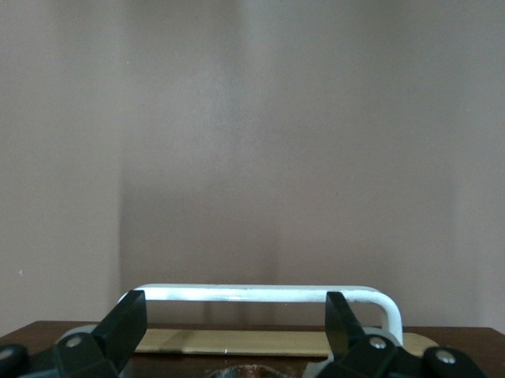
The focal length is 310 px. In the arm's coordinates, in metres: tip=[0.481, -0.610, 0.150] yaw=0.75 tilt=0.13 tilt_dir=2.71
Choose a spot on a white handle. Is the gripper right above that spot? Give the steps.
White handle: at (260, 294)
Going straight down, the gripper lands at: (237, 303)
Offset right in the picture ~ 0.013 m
Offset up in the picture ~ 0.004 m
Picture right, in the arm's axes = (cos(yaw), sin(yaw)) = (cos(0.75), sin(0.75)) = (0.732, 0.682)
Picture up, in the arm's axes = (-sin(yaw), cos(yaw)) = (-0.682, 0.732)
Move = offset right * picture right + offset up * picture up = 0.013 * (0.732, 0.682) + 0.004 * (-0.682, 0.732) = (0.007, 0.012) m
New position = tip + move = (0.481, -0.610) + (0.007, 0.012) = (0.488, -0.598) m
Length of the move = sqrt(0.007**2 + 0.012**2) = 0.014 m
Lined up (within 0.02 m)? 0.014 < 0.02, so yes
